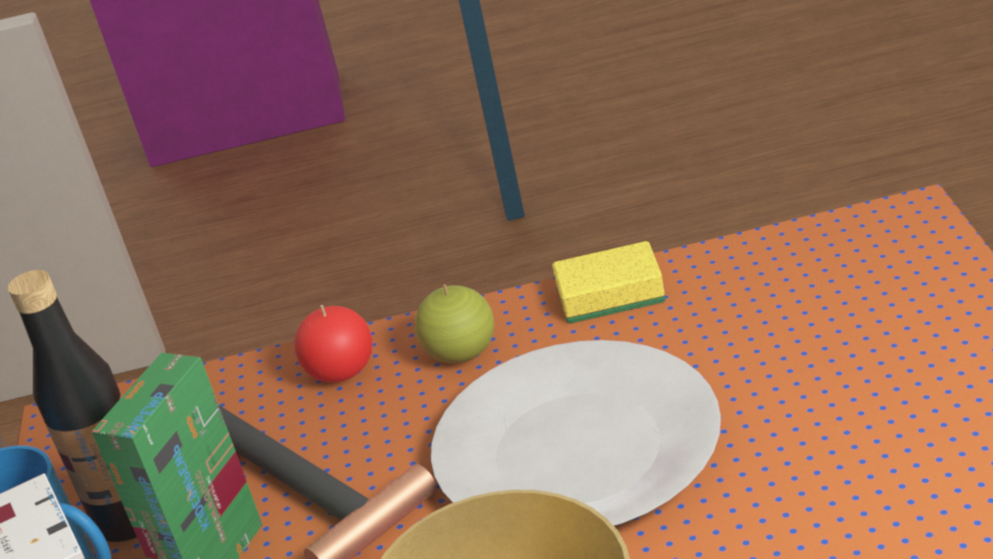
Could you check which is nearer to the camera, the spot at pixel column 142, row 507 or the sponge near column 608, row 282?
The spot at pixel column 142, row 507.

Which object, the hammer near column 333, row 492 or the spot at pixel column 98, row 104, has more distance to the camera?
The spot at pixel column 98, row 104.

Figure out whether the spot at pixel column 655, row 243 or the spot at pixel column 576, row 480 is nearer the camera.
The spot at pixel column 576, row 480.

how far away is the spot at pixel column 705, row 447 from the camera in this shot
1163 mm.

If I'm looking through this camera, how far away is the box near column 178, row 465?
1108 mm.

